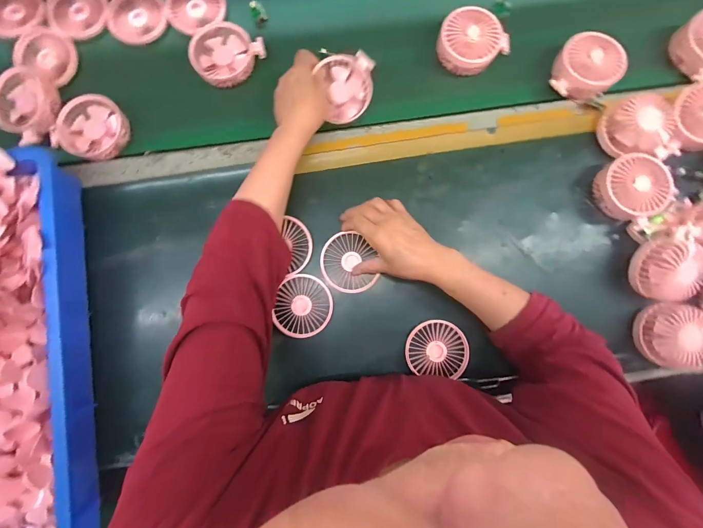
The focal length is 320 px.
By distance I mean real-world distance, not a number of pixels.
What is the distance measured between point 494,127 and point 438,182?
0.398ft

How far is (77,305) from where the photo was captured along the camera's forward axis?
16.85 inches

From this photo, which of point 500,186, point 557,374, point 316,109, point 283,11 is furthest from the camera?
point 283,11

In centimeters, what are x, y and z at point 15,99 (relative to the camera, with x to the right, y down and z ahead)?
(-48.7, -23.8, 46.4)

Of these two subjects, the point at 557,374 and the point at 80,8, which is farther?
the point at 80,8

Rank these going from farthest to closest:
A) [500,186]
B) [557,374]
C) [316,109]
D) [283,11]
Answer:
[283,11] → [500,186] → [316,109] → [557,374]

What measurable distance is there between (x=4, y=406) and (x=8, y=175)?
0.902 feet

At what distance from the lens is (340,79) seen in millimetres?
477

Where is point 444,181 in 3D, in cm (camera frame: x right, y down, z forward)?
(13.8, -12.3, 47.6)

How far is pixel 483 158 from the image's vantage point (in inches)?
19.07

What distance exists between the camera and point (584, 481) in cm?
21.8

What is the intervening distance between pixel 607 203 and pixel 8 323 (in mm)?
809

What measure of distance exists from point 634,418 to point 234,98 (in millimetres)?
694

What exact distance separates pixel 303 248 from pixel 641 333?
495 mm

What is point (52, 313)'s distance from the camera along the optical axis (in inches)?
15.32

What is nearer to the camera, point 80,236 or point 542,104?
point 80,236

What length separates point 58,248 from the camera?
398mm

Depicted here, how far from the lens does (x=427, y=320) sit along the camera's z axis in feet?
1.505

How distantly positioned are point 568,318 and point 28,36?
0.856m

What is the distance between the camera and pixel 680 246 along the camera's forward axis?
42.1 centimetres

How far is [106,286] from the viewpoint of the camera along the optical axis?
1.502ft

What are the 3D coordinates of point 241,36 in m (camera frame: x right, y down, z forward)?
(-0.163, -0.338, 0.477)
